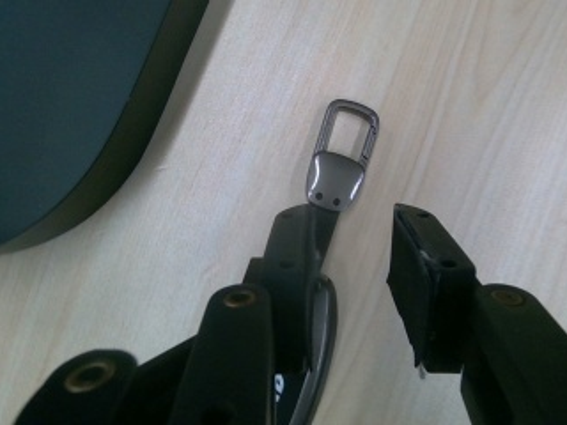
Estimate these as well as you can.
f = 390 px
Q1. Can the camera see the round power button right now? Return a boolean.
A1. false

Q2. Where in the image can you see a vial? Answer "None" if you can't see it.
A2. None

